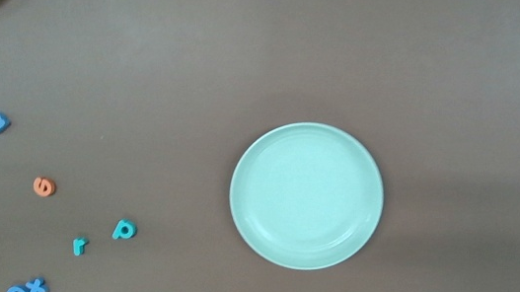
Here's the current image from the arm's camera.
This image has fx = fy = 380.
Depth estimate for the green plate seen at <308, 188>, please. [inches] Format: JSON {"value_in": 20.2}
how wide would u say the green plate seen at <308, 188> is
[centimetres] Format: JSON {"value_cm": 20.0}
